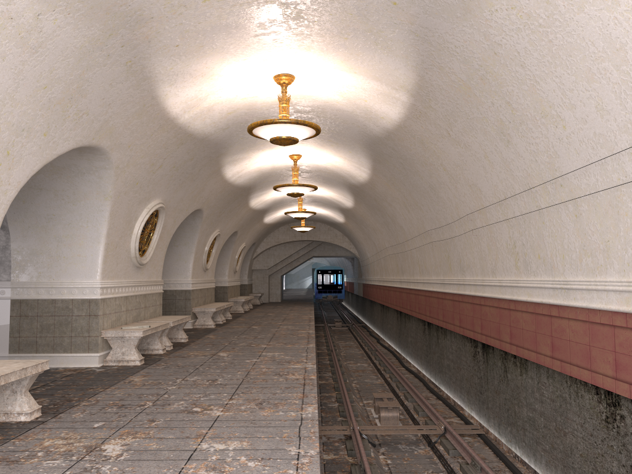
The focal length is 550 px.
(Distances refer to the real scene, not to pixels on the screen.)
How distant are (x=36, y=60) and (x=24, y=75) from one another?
0.55 feet

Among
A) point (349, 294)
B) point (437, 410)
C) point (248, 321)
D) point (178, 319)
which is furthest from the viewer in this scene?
point (349, 294)

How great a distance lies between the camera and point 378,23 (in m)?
5.55

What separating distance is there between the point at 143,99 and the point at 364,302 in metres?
22.0

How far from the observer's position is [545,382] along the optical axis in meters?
6.10

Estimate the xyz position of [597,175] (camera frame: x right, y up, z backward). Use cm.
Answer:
(231, 50, -449)

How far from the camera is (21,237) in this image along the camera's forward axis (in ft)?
26.1

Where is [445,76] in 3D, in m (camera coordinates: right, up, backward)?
(1.39, 1.72, -5.87)

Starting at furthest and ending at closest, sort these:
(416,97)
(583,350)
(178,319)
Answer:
(178,319) → (416,97) → (583,350)

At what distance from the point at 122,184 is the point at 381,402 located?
17.6 ft

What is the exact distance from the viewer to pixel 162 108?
713cm

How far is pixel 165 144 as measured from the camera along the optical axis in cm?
819

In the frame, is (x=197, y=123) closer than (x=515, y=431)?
No

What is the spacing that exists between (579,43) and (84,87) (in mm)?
4511

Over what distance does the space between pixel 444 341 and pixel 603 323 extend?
6.28 meters

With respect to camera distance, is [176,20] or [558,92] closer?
[558,92]

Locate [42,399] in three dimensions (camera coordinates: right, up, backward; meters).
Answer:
(-2.88, -1.71, -5.76)

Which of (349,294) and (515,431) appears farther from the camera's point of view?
(349,294)

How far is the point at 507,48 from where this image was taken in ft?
15.3

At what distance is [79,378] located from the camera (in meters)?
6.94

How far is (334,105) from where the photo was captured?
28.1ft

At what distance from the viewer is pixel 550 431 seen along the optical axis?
19.6 feet

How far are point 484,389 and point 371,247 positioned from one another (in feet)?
41.3
